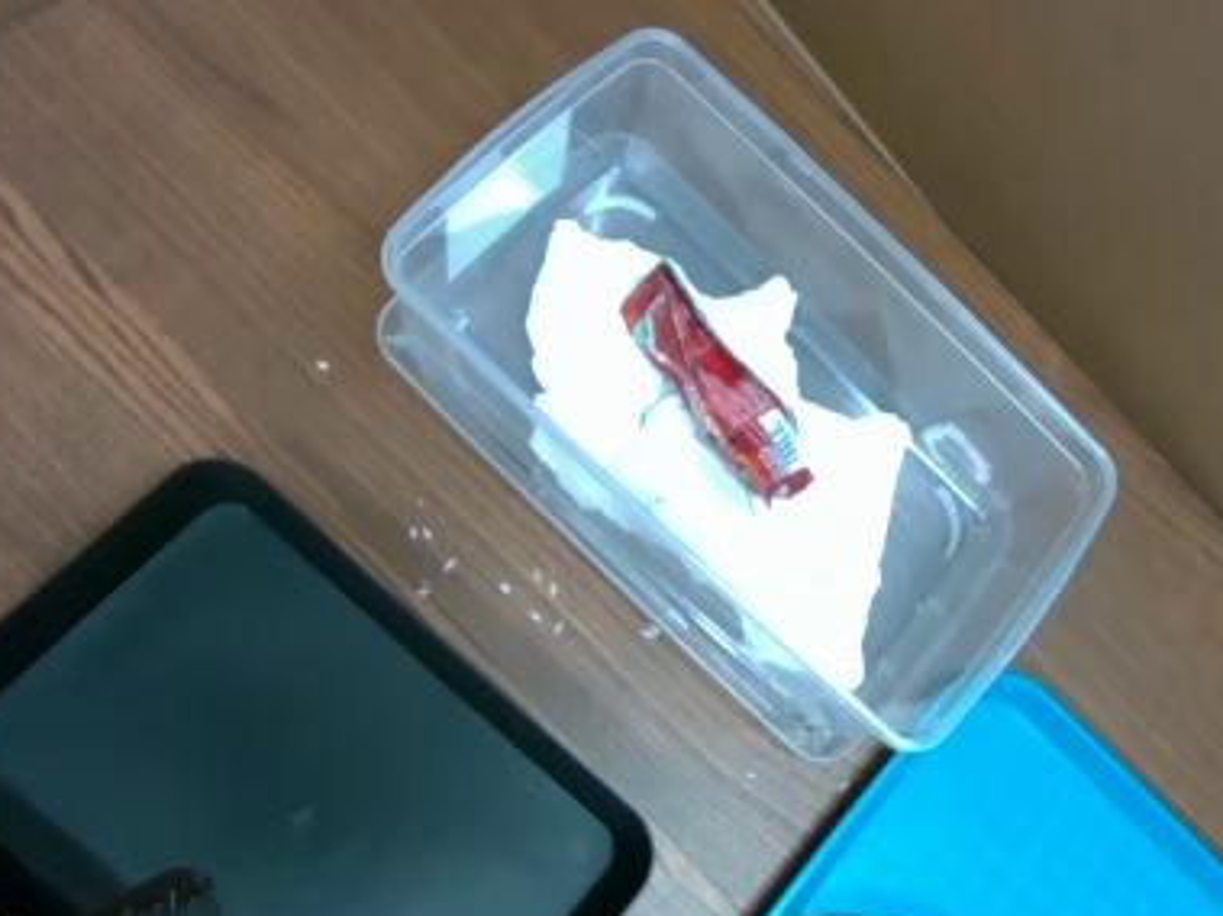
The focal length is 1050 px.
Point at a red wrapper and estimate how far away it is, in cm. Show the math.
Pixel: (743, 420)
Edges: (634, 291), (801, 488)
Span in the image = √((801 − 634)² + (488 − 291)²) = 258 px
Real span ≈ 13.4 cm
Depth = focal length × real span ÷ span in the image = 1050 × 13.4 ÷ 258 = 54.5 cm
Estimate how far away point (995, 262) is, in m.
0.643
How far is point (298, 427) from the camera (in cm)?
49.7
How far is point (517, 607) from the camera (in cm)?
51.2
